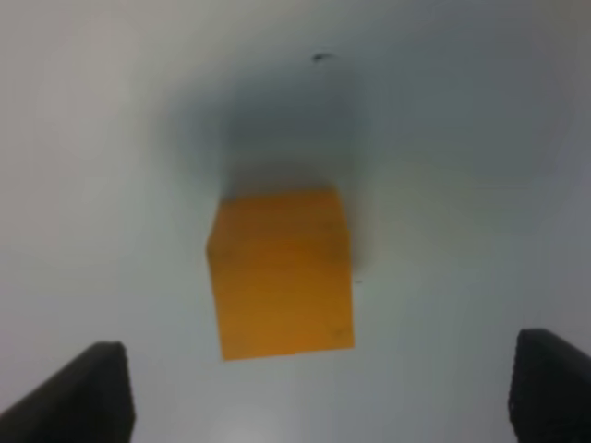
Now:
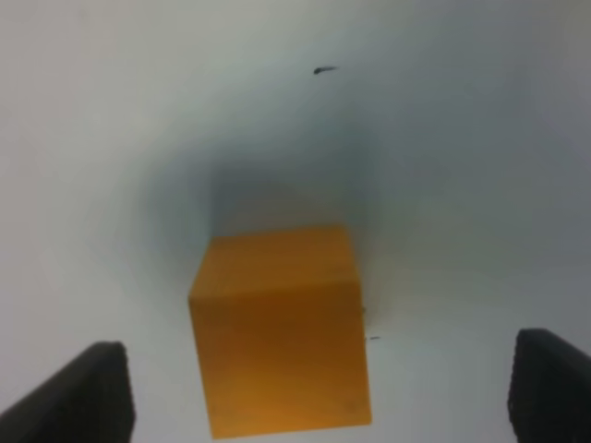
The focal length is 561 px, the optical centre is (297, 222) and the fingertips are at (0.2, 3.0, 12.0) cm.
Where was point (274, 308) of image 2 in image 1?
[275, 259]
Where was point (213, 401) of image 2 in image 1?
[225, 331]
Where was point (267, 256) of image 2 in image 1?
[268, 216]
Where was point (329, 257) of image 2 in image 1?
[322, 216]
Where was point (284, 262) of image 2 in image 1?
[283, 221]
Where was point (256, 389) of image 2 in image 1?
[259, 324]
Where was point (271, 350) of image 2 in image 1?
[272, 292]
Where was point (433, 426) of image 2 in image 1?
[407, 350]
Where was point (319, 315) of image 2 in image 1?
[313, 262]
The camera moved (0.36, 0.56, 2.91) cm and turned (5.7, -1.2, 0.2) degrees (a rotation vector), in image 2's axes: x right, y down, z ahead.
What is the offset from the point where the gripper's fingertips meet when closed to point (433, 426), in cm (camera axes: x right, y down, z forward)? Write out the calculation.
Match in image 1: (407, 350)
Lens distortion: small
Without the rotation = (407, 350) rotated by (-5.7, 1.2, -0.2) degrees = (423, 411)
Parallax in y = 411 − 426 = -15 px
Pixels from centre = 411 − 222 = 189 px
Depth = (focal length × move down − pixels from centre × move ahead) / parallax = (561 × 0.56 − 189 × 2.91) / (-15) = (314.16 − 549.99) / (-15) = -235.83 / (-15) = 15.7 cm
Right of the camera = (x − centre x) × depth / focal length = (433 − 297) × 15.7 / 561 = 3.8 cm
Down from the camera = (y − centre y) × depth / focal length = (426 − 222) × 15.7 / 561 = 5.7 cm
From the fingertips = (right, down, depth) − fingertips = (3.8, 5.7, 15.7) − (0.2, 3.0, 12.0) = (3.6, 2.7, 3.7) cm
Between the fingers? no
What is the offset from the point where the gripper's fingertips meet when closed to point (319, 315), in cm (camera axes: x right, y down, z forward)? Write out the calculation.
Match in image 1: (313, 262)
Lens distortion: small
Without the rotation = (313, 262) rotated by (-5.7, 1.2, -0.2) degrees = (325, 319)
Parallax in x = 325 − 319 = 6 px, too small to triangulate
Depth by eye ≈ 11.7 cm
Right of the camera = (x − centre x) × depth / focal length = (319 − 297) × 11.7 / 561 = 0.5 cm
Down from the camera = (y − centre y) × depth / focal length = (315 − 222) × 11.7 / 561 = 1.9 cm
From the fingertips = (right, down, depth) − fingertips = (0.5, 1.9, 11.7) − (0.2, 3.0, 12.0) = (0.3, -1.1, -0.3) cm
Between the fingers? maybe
